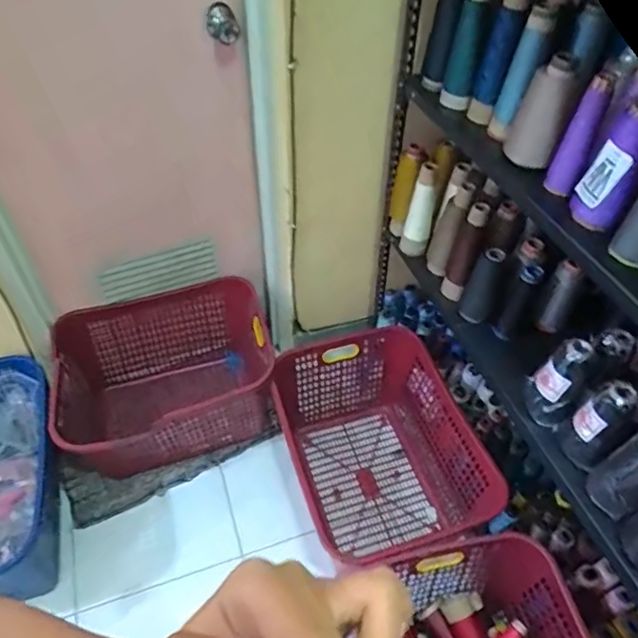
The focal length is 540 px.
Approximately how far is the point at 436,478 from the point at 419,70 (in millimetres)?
967

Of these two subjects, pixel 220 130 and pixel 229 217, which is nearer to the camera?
pixel 220 130

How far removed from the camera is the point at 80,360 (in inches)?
58.42

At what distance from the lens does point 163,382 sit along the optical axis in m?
1.626

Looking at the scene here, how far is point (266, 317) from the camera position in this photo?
5.251 ft

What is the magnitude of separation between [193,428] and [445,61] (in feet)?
3.160

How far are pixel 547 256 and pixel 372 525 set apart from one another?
30.39 inches

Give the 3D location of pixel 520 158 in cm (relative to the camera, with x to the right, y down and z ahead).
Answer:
(32.5, -26.0, 87.2)

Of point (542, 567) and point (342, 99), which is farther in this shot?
point (342, 99)

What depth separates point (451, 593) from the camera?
1140mm

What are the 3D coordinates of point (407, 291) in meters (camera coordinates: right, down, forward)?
(0.263, -0.081, 1.604)

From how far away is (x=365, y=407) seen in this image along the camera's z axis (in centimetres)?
155.5

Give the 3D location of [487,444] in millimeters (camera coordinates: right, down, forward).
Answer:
(413, 308, 1321)

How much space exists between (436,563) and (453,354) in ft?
1.781

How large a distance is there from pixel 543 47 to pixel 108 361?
4.228ft

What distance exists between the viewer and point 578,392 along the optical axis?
0.945 metres

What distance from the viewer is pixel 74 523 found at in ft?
4.428

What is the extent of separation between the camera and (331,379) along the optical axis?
4.770 ft

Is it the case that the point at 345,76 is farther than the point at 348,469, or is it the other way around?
the point at 348,469

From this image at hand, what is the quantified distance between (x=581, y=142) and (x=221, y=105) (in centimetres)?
57.4

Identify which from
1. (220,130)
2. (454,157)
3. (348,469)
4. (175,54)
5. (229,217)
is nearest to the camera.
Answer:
(175,54)

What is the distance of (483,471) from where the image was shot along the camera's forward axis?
1.241 metres

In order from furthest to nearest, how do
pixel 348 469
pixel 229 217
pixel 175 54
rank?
pixel 348 469, pixel 229 217, pixel 175 54
